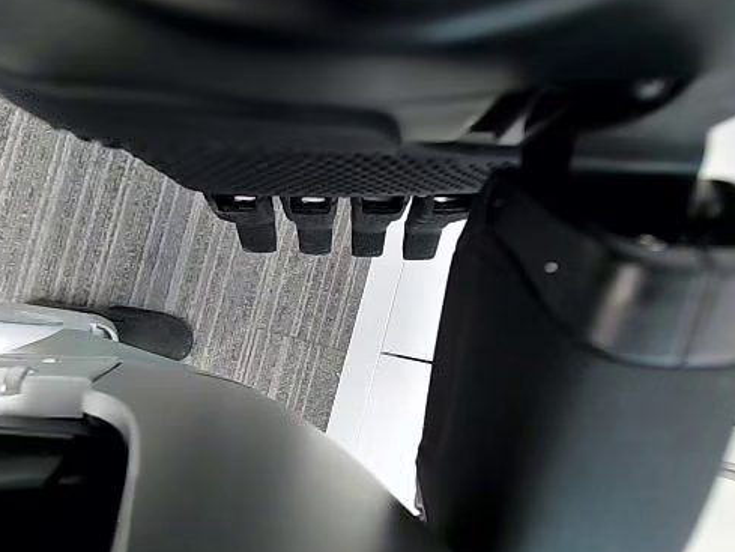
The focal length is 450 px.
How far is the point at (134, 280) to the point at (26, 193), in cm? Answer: 14.1 cm
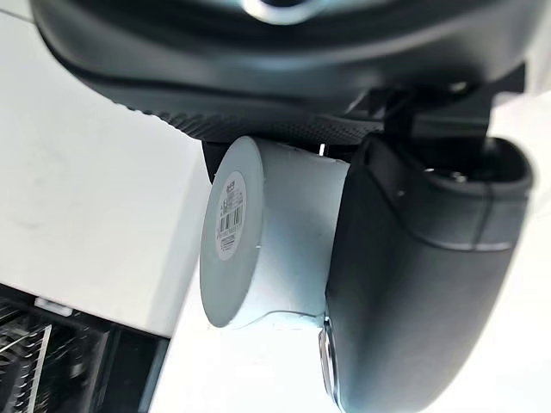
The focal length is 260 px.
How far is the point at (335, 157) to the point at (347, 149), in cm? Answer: 0.6 cm
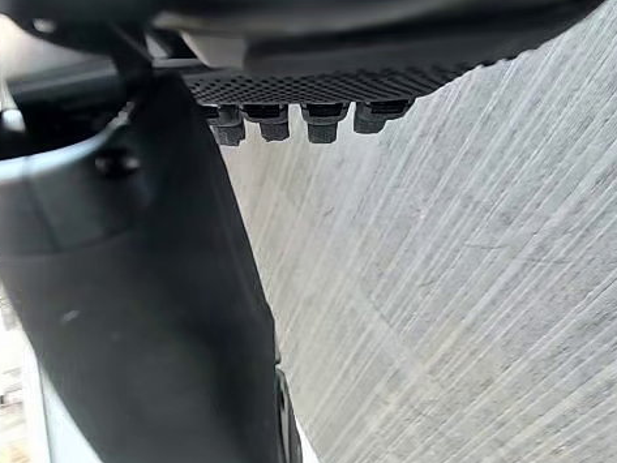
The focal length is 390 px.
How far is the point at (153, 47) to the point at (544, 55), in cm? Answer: 72.0 cm
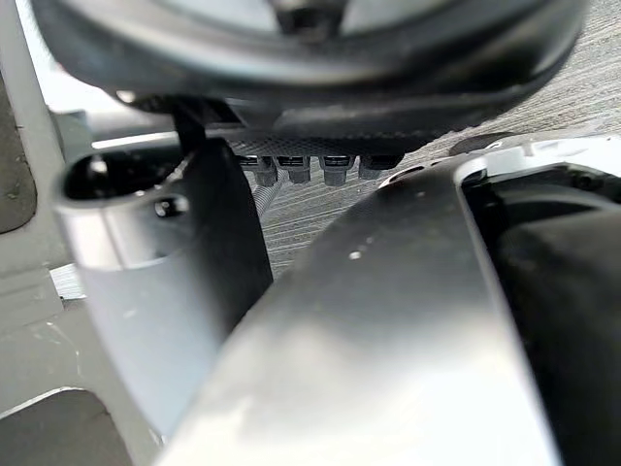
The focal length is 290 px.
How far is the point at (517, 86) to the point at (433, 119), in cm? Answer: 1.5 cm
